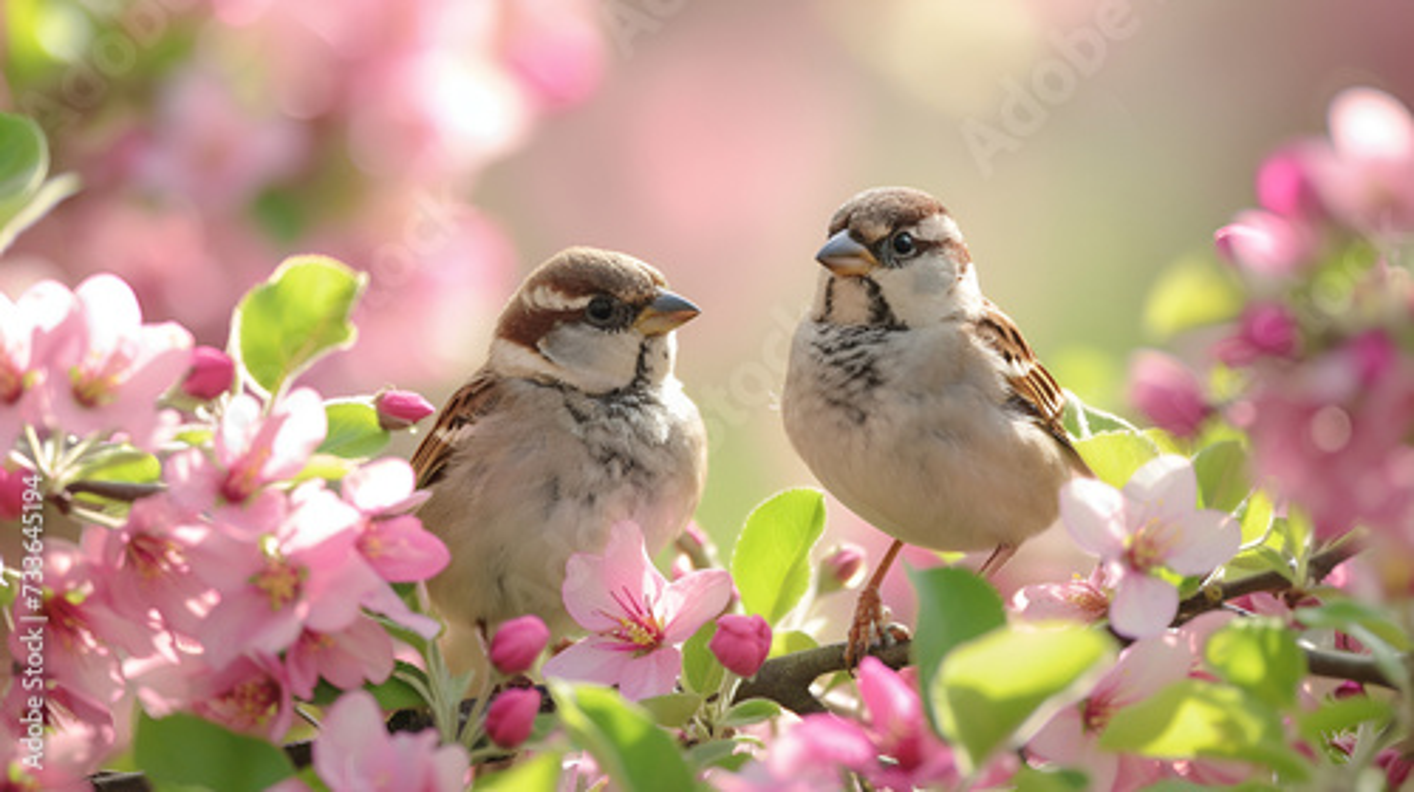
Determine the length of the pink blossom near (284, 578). 4.2 centimetres.
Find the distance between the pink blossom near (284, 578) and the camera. 57.4 centimetres.
